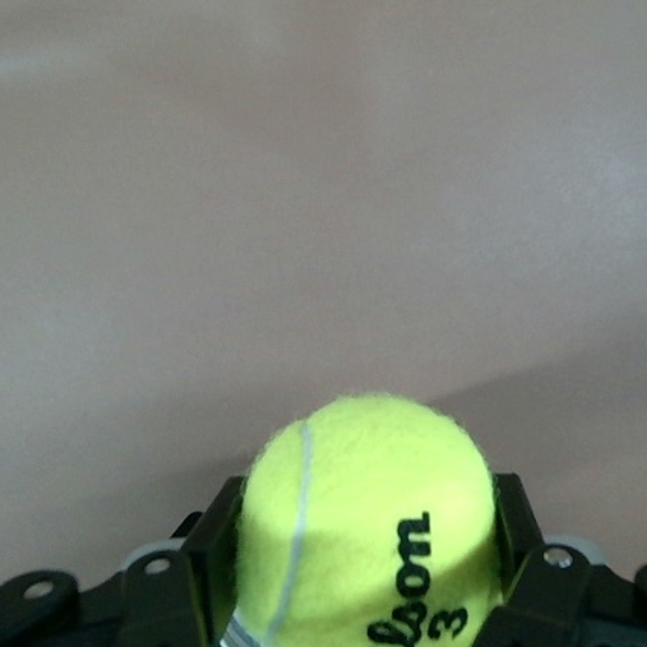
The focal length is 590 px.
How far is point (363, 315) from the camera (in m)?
0.413
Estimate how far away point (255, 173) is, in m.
0.413
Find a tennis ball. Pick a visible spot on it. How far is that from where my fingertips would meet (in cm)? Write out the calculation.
Where the fingertips would meet: pixel (373, 498), depth ≈ 16.4 cm
Tennis ball: pixel (369, 547), depth ≈ 11.3 cm
Ahead = object depth - fingertip depth = 11.3 - 16.4 = -5.1 cm
Right of the fingertips ≈ 0.3 cm
Down from the fingertips ≈ -0.9 cm
Straight-line distance = sqrt(ahead^2 + right^2 + down^2) = sqrt((-5.1)^2 + 0.3^2 + (-0.9)^2) = 5.2 cm
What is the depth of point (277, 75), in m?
0.416
